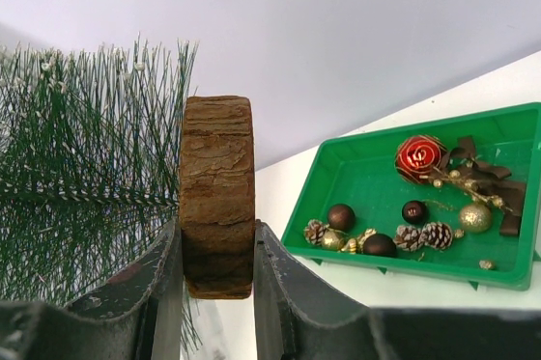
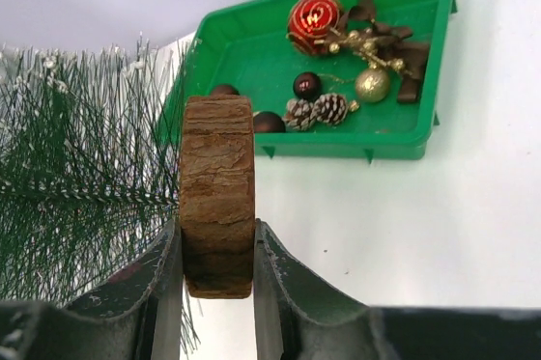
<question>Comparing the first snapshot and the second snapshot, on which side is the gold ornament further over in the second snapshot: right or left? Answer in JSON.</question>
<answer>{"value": "left"}</answer>
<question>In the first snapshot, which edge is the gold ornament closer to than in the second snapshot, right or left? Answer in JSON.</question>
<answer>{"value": "right"}</answer>
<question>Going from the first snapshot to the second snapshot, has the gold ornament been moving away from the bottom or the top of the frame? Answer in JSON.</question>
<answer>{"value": "the bottom"}</answer>
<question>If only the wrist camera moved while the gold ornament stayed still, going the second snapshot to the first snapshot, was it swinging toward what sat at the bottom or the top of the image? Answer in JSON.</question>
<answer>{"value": "the top"}</answer>
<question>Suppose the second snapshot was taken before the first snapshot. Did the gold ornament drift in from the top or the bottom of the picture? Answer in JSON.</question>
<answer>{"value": "the top"}</answer>
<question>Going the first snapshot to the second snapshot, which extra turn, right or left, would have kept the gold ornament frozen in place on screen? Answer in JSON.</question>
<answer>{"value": "left"}</answer>
